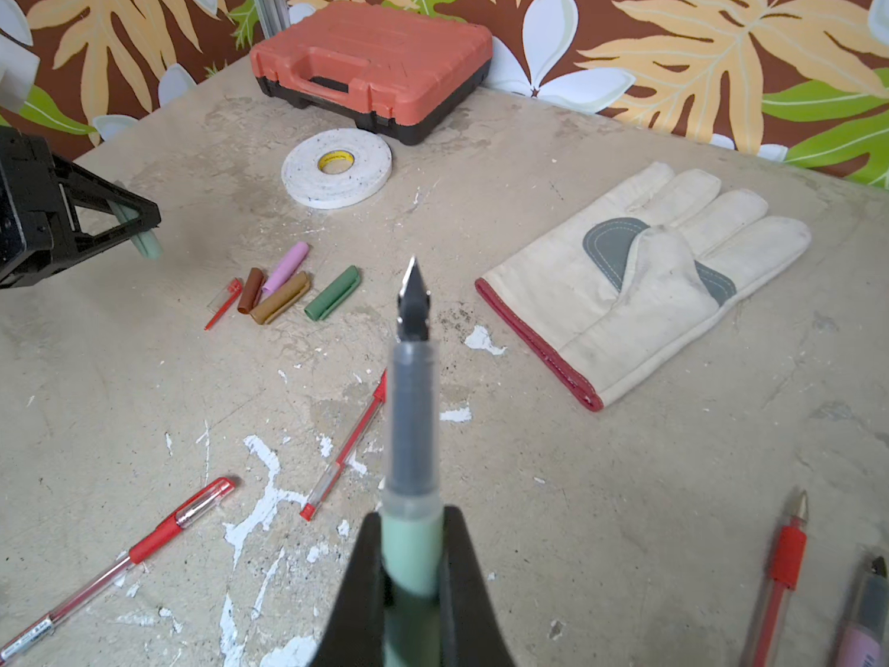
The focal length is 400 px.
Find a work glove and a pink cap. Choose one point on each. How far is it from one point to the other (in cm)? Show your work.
Work glove: pixel (620, 286), depth: about 31.3 cm
Pink cap: pixel (297, 254), depth: about 36.3 cm
Offset across the image: about 26.8 cm
Depth offset = 36.3 - 31.3 = 5.0 cm
Total distance = sqrt(offset across the image^2 + depth offset^2) = sqrt(26.8^2 + 5.0^2) = 27.3 cm
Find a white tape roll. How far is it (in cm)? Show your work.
Location: (321, 190)
Opposite edges: (283, 182), (391, 154)
Apparent size = sqrt((391 - 283)^2 + (182 - 154)^2) = 112 px
True size: about 11.9 cm
Distance = focal length * true size / apparent size = 400 * 11.9 / 112 = 42.5 cm
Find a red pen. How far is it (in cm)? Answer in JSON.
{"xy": [789, 542], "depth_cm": 21.2}
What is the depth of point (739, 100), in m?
0.41
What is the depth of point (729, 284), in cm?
29.6
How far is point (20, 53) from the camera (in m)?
0.24
